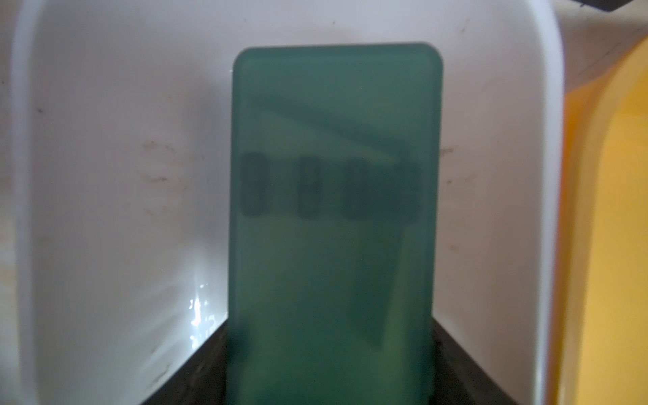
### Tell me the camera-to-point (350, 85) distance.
Somewhere near 2.8 in.

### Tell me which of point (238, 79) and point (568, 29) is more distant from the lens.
Point (568, 29).

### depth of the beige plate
I don't see a beige plate.

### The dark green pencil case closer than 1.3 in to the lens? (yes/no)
no

